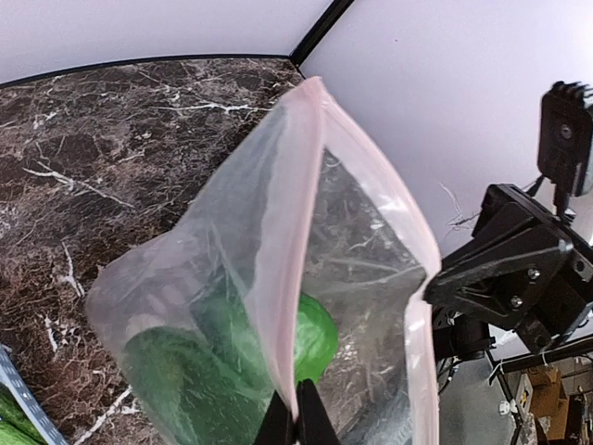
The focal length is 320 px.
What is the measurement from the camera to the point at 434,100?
2.047 feet

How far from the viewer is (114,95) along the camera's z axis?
1.429 ft

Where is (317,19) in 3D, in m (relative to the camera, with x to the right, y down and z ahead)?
(0.074, -0.526, 0.705)

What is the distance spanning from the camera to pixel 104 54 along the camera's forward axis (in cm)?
44.8

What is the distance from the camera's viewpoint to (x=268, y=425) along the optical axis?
0.065m

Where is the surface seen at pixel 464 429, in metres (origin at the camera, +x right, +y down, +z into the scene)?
(0.392, 0.458, 0.528)

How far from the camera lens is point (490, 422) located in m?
0.585

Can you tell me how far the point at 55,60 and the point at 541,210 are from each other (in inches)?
25.73

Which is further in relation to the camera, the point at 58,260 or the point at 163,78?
the point at 163,78

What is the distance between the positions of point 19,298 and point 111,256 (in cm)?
12.9

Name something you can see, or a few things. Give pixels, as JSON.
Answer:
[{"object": "pale zipper strip", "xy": [278, 278]}]

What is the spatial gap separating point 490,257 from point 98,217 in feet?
1.332

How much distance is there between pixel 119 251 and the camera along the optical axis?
1.164 ft

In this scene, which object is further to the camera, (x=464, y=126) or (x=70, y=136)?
(x=464, y=126)

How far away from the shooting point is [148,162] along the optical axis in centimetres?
42.5

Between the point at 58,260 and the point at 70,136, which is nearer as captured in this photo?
the point at 58,260

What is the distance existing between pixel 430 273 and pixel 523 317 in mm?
82

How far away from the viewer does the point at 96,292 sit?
299mm
